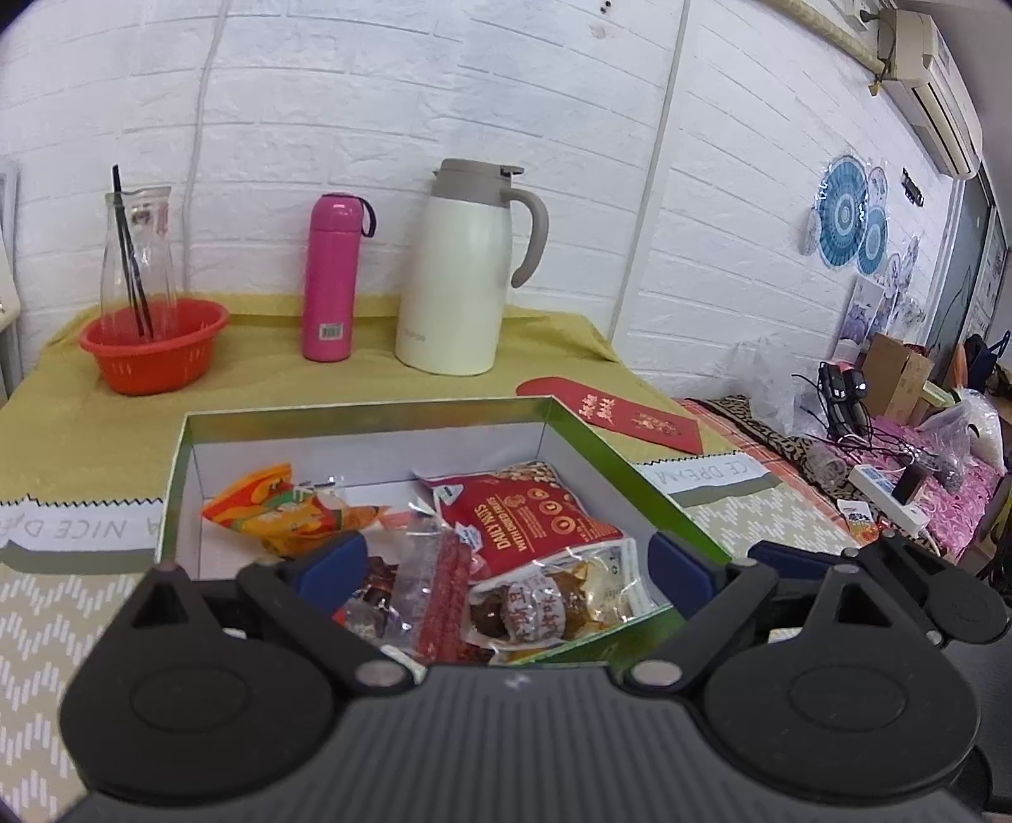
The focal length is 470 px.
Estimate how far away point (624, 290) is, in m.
0.76
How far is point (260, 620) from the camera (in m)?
0.07
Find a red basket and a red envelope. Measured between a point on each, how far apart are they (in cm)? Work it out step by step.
Red basket: pixel (155, 345), depth ≈ 33.6 cm
Red envelope: pixel (614, 415), depth ≈ 54.5 cm
Difference across the image ≈ 45.2 cm
Depth difference = 54.5 − 33.6 = 20.9 cm
Straight-line distance = √(difference across the image² + depth difference²) = √(45.2² + 20.9²) = 49.8 cm
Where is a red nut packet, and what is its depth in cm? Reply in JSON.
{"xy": [532, 516], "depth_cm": 29.7}
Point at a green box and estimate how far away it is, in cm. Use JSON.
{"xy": [633, 485], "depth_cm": 30.2}
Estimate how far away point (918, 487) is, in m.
0.61
